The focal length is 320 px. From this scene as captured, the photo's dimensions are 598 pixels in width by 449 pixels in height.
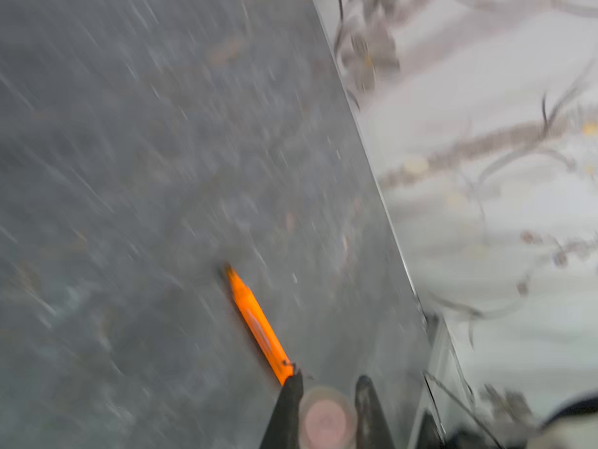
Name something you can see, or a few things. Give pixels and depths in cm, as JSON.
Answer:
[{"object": "pink cap", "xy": [327, 421], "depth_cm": 7.6}]

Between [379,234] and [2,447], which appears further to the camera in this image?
[379,234]

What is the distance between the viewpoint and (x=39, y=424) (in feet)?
0.57

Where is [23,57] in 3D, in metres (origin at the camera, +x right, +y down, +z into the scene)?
(-0.156, -0.090, 0.195)

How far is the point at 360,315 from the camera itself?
0.44 metres

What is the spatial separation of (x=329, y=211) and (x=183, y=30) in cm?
24.4

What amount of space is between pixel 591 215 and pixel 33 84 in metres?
0.69

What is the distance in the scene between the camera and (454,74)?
1.665ft

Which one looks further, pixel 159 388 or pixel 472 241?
pixel 472 241

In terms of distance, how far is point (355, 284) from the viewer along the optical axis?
0.44m

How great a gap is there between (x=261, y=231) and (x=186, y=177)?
87mm

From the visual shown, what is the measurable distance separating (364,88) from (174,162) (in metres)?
0.44

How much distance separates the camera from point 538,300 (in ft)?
1.89

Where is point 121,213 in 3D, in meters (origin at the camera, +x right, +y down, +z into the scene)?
(-0.114, -0.007, 0.221)

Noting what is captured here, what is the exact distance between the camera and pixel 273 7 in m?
0.41

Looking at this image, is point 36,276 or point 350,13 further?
point 350,13

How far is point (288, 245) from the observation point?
34.6 cm

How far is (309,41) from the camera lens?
463 mm
